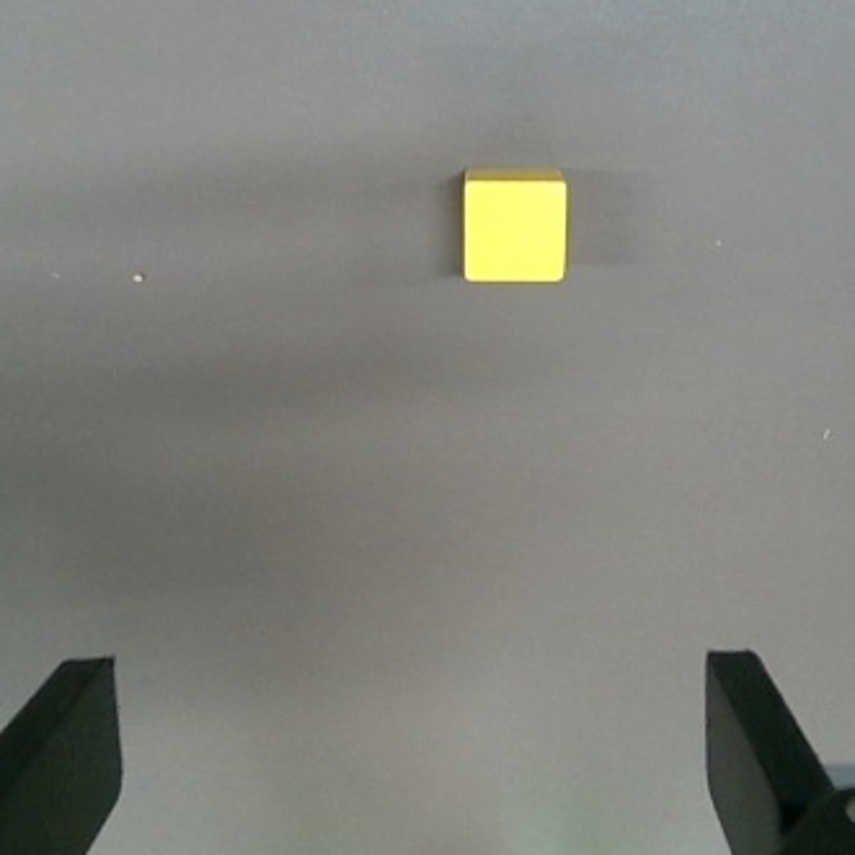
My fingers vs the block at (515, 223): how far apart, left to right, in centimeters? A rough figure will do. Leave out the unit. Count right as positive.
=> 3
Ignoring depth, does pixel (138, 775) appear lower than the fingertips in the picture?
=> yes
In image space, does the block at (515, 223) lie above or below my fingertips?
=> above
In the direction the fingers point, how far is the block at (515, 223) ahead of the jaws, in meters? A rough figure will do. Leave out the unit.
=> 0.33
